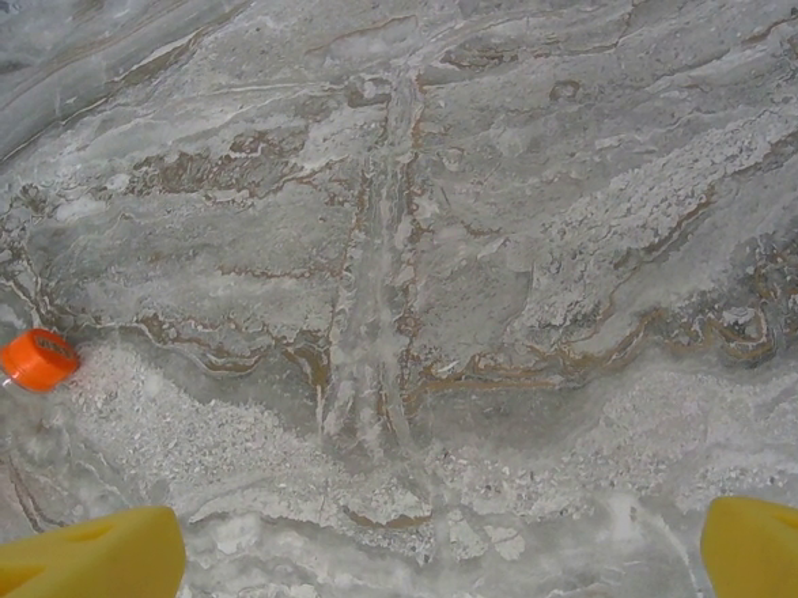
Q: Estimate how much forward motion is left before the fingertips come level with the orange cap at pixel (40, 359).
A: 16.5 centimetres
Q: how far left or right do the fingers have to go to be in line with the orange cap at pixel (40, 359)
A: 20.2 centimetres to the left
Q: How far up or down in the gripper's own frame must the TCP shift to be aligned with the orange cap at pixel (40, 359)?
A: 5.7 centimetres down
